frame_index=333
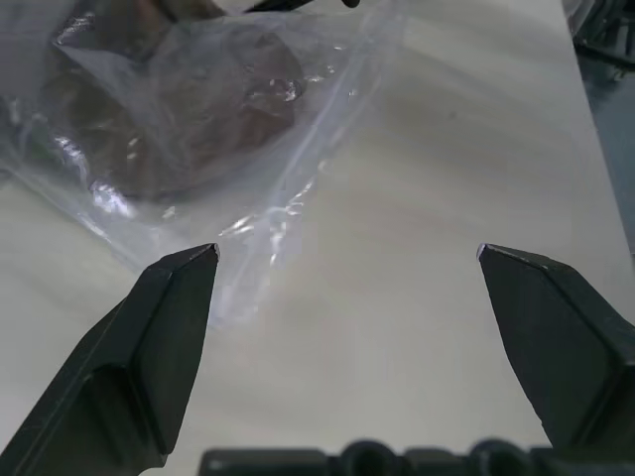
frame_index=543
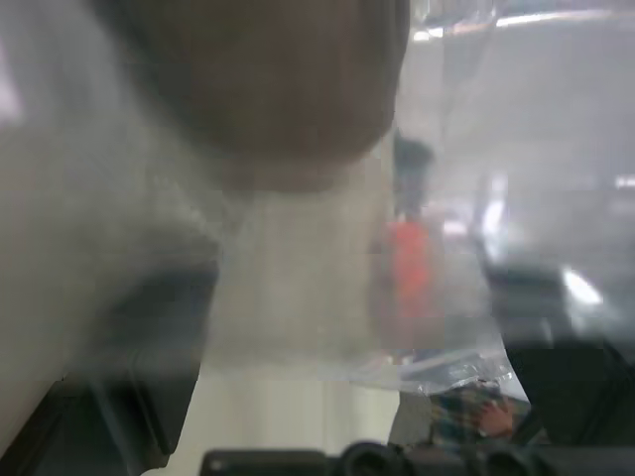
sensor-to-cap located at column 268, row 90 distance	9 cm
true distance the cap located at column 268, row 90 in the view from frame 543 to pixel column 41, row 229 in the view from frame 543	6 cm
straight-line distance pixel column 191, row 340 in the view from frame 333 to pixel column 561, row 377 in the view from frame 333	7 cm
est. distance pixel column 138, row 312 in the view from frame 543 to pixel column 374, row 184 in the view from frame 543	8 cm
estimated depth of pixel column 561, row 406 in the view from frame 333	7 cm
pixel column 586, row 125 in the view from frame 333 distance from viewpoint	33 cm
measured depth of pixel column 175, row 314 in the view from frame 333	7 cm
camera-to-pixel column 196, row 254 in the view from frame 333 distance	9 cm
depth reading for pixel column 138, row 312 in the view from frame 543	8 cm
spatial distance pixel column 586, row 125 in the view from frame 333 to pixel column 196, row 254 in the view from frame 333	36 cm
